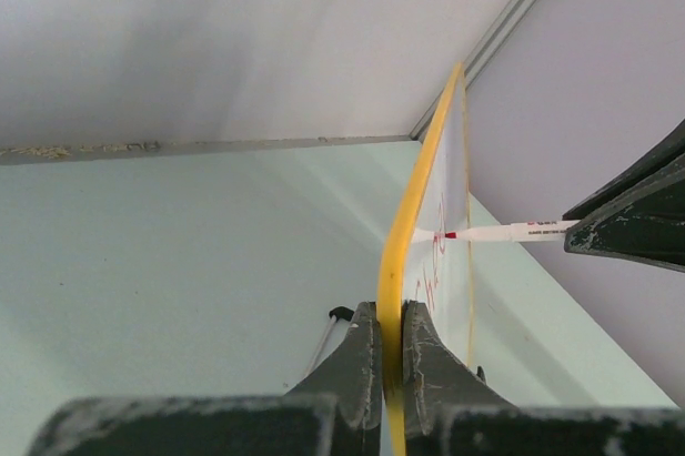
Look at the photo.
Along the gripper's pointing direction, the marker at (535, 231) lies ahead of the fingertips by 0.090 m.
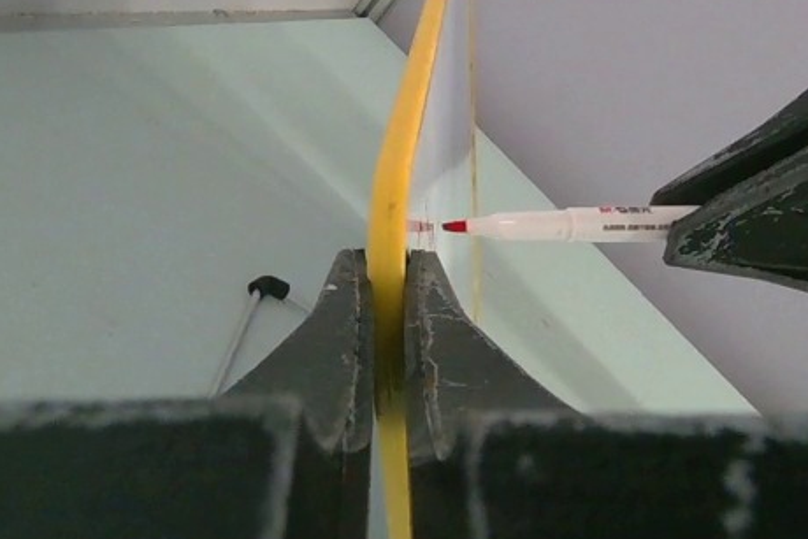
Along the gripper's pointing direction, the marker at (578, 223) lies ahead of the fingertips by 0.046 m.
